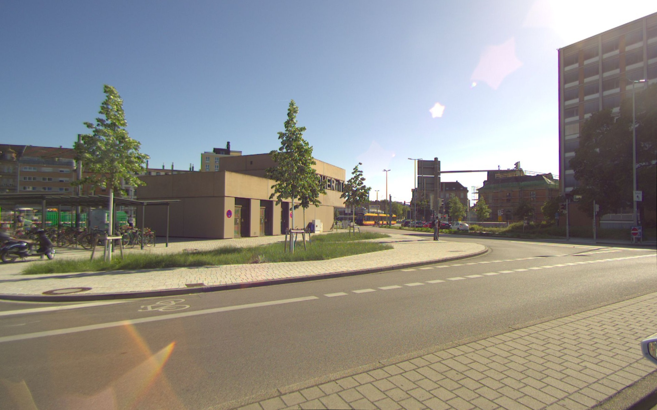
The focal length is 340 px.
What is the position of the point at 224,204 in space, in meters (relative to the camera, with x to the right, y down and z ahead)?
(-7.33, -0.18, 23.24)

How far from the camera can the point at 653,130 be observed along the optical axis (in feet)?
125

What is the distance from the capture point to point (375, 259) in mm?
11300

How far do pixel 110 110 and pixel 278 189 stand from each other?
6.34m

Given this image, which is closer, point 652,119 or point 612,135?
point 652,119

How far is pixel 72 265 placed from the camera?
10338mm

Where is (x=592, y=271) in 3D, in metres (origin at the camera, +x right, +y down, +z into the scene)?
(6.82, 1.62, 8.79)

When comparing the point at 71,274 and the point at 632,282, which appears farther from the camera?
the point at 71,274

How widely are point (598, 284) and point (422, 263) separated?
15.0 ft

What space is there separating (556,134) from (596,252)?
7290cm

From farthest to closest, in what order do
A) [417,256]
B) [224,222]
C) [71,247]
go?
[224,222] > [71,247] > [417,256]

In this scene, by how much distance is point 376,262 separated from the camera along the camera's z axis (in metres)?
10.2

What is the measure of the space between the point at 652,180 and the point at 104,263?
169 ft

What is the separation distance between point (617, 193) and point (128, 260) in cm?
5352

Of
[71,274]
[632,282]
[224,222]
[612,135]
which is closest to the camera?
[632,282]

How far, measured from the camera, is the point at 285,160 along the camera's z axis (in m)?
13.0

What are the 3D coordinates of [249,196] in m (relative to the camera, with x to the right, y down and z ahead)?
(-6.28, -0.77, 25.86)

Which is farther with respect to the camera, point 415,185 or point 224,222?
point 415,185

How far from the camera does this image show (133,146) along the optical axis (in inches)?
451

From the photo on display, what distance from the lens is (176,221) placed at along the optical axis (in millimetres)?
24882

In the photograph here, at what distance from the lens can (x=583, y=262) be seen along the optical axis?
427 inches

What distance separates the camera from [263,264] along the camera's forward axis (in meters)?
10.3

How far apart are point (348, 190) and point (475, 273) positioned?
61.6 feet
